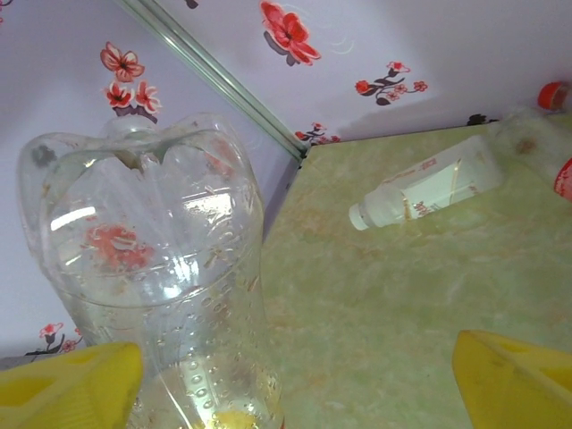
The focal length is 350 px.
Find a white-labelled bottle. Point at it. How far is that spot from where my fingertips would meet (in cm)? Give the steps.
Where the fingertips would meet: pixel (295, 351), depth ≈ 9.3 cm
White-labelled bottle: pixel (429, 192), depth ≈ 43.8 cm
Ahead = object depth - fingertip depth = 43.8 - 9.3 = 34.5 cm
Right of the fingertips ≈ 17.6 cm
Down from the fingertips ≈ -6.5 cm
Distance = sqrt(ahead^2 + right^2 + down^2) = sqrt(34.5^2 + 17.6^2 + (-6.5)^2) = 39.3 cm
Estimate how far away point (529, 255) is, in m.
0.372
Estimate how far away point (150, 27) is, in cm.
61.5
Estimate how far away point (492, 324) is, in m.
0.362
